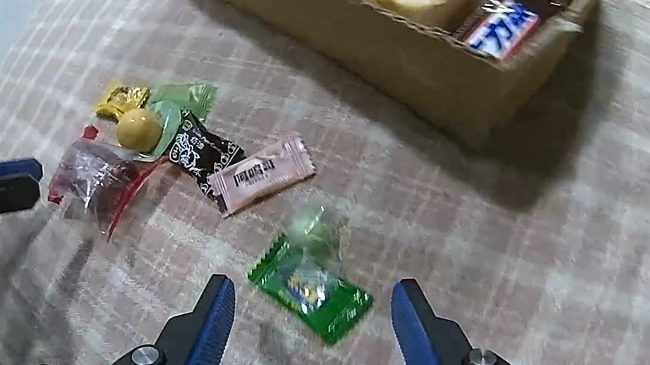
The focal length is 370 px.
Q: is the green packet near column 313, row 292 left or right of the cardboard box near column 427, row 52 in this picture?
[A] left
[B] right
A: A
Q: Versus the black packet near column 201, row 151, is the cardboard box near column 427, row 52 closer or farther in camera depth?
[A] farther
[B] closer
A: B
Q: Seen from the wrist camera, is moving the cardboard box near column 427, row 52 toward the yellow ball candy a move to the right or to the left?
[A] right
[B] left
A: B
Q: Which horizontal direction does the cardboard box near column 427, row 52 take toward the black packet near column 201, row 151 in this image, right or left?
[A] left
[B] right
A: A
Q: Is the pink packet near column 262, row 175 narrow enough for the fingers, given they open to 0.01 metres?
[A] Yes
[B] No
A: B
